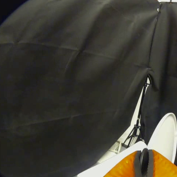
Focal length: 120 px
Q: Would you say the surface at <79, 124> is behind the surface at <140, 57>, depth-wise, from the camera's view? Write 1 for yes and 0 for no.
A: 0
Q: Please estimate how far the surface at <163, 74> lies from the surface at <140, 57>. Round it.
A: 34 centimeters
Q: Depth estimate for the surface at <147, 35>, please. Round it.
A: 99 centimeters
